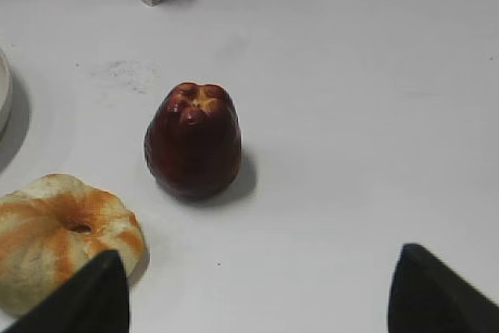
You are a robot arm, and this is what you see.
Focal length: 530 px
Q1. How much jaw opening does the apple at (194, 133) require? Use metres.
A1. Roughly 0.066 m.

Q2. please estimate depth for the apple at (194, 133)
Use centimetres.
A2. Roughly 34.5 cm.

